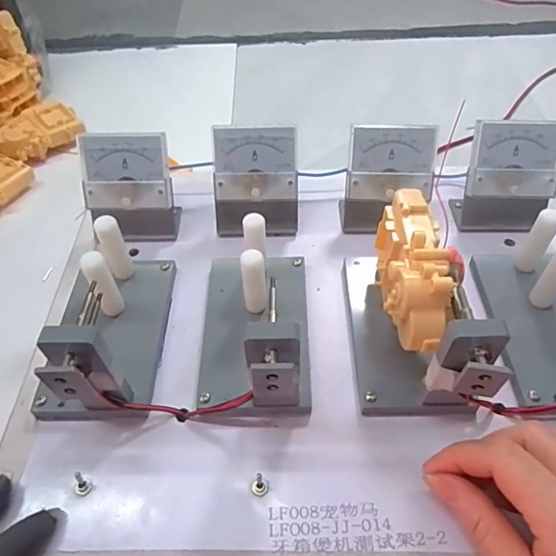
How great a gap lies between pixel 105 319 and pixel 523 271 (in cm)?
29.4

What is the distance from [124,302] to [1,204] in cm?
26.2

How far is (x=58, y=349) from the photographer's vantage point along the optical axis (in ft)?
0.76

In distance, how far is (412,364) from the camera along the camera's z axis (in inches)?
11.62

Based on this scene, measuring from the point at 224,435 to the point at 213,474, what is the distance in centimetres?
2.3

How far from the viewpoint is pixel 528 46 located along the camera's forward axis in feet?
2.35

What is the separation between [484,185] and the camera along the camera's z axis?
360 millimetres

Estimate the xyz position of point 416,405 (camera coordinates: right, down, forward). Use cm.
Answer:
(8.2, 7.5, 28.2)

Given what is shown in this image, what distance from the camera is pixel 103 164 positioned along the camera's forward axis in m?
0.35

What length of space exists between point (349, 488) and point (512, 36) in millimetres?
761

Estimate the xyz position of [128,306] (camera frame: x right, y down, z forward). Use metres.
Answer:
(-0.103, 0.020, 0.330)

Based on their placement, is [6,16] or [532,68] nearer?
[6,16]

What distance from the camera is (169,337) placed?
0.32 metres

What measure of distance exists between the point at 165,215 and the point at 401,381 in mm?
214

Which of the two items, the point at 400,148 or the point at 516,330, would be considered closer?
the point at 516,330

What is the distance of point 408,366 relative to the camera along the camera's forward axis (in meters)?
0.29

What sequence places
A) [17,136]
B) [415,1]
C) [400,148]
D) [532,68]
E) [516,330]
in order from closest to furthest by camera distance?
[516,330]
[400,148]
[17,136]
[532,68]
[415,1]

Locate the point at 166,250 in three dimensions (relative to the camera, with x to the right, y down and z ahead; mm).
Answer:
(-87, -21, 371)

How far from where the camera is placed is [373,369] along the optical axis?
0.30 m

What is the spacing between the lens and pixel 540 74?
0.66 meters

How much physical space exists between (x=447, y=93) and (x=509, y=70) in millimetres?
109

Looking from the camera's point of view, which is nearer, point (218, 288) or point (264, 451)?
point (264, 451)

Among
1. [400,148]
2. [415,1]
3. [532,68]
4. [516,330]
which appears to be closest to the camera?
[516,330]
